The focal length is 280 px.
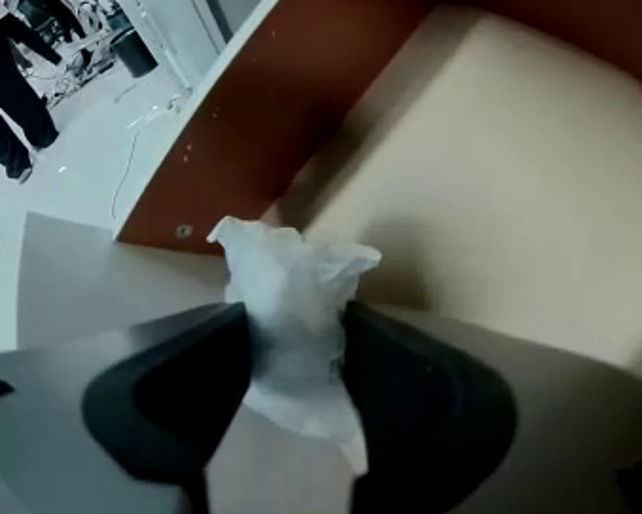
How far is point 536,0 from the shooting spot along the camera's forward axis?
0.335 ft

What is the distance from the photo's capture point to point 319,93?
157mm

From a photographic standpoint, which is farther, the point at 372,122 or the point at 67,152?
the point at 67,152

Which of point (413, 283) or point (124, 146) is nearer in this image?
point (413, 283)

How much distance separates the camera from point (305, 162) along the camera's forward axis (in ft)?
0.655

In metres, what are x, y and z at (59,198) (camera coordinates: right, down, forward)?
(-1.263, -0.195, 1.066)

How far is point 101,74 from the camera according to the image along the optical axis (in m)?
1.459

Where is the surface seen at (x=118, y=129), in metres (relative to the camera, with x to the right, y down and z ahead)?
(-1.007, -0.567, 1.114)

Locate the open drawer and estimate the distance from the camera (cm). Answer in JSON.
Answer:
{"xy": [546, 196], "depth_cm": 12.8}

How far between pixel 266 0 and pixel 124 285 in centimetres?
17.7

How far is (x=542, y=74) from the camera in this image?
122 mm

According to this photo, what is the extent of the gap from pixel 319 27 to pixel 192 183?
11.8 centimetres

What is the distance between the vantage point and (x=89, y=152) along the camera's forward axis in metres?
1.119

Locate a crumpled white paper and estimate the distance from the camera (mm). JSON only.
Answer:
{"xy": [296, 310], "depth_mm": 107}

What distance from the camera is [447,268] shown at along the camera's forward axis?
6.10 inches

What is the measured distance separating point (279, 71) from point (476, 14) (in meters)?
0.146

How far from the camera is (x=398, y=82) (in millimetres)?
167

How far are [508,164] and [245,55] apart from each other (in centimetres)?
15.2

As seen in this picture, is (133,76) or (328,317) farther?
(133,76)
